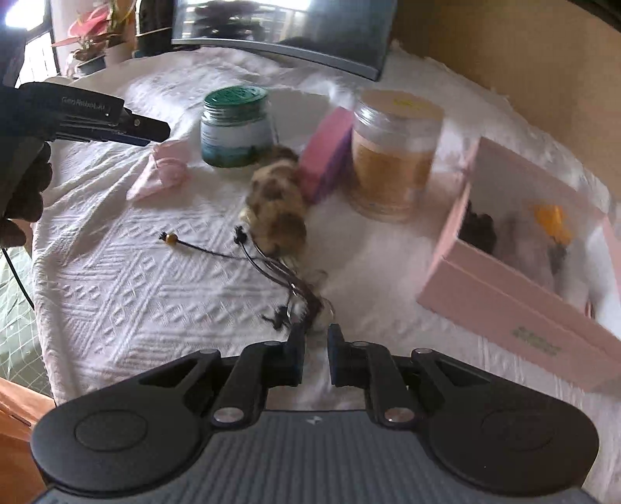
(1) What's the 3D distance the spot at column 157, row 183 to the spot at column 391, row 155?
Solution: Somewhere around 21.2 cm.
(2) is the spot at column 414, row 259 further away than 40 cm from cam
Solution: no
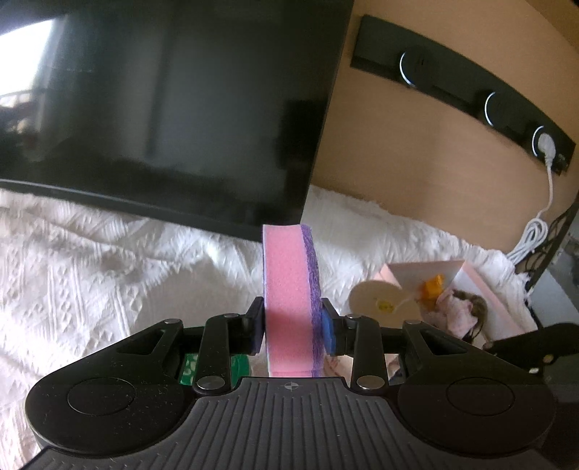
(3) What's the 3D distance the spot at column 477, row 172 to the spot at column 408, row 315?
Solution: Somewhere around 31.5 cm.
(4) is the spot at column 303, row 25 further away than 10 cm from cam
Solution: yes
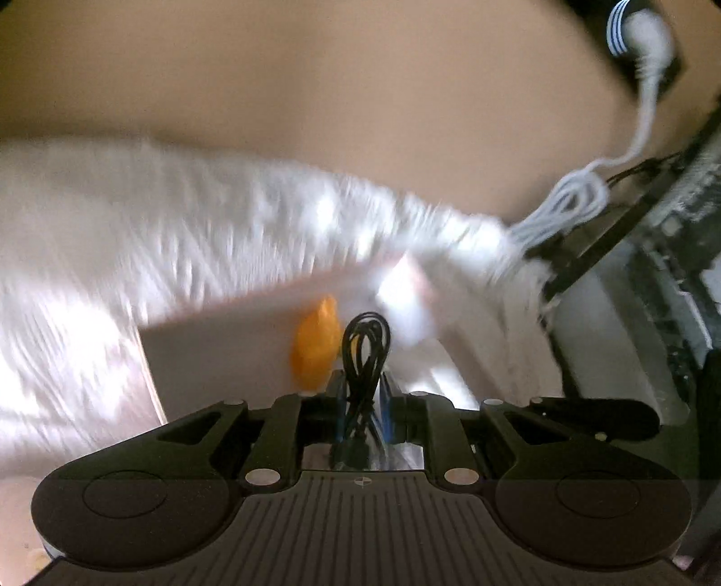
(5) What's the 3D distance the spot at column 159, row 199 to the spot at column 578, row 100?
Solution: Somewhere around 32.8 cm.
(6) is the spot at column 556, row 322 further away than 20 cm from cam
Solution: yes
